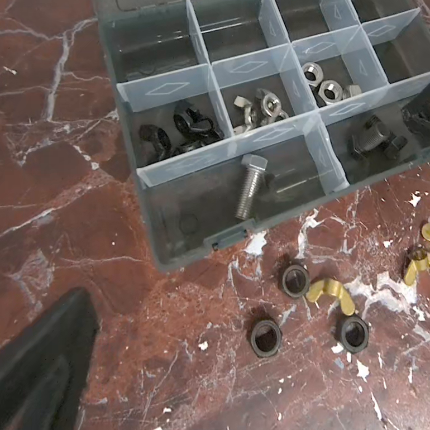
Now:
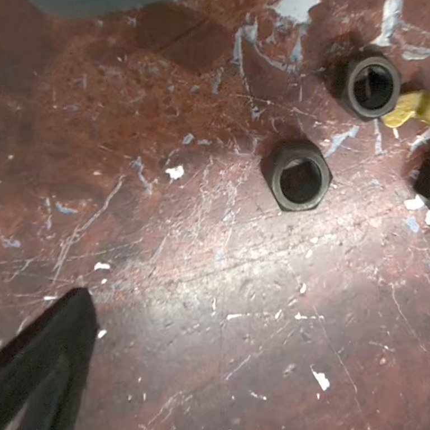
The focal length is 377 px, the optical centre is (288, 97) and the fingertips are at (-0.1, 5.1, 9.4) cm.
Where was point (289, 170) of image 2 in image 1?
[261, 335]
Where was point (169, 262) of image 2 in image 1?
[202, 404]
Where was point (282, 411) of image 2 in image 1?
out of view
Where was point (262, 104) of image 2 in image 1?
[244, 300]
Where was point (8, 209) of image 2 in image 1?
[123, 378]
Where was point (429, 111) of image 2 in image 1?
[328, 288]
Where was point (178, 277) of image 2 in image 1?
[207, 414]
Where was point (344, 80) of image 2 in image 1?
[281, 280]
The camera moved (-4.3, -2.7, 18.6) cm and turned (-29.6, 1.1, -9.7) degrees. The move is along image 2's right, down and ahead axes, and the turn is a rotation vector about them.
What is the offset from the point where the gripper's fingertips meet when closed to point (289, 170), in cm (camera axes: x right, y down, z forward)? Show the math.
Same point in image 1: (261, 335)
Lens distortion: small, but non-square pixels can throw off triangulation
Depth by eye: about 15.1 cm
Right of the camera: about 0.0 cm
Down from the camera: about 2.7 cm
Offset = (right, down, depth) - fingertips = (0.0, 2.7, 15.1) - (-0.1, 5.1, 9.4) = (0.1, -2.4, 5.7) cm
If I closed now, would that point be between the fingertips? no
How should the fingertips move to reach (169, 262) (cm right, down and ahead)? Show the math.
Same point in image 1: (202, 404)
Lens distortion: small, but non-square pixels can throw off triangulation
Depth by eye: about 14.7 cm
Right of the camera: about -4.7 cm
Down from the camera: about 6.0 cm
Offset = (right, down, depth) - fingertips = (-4.7, 6.0, 14.7) - (-0.1, 5.1, 9.4) = (-4.6, 0.9, 5.3) cm
If I closed now, would that point be between the fingertips? no
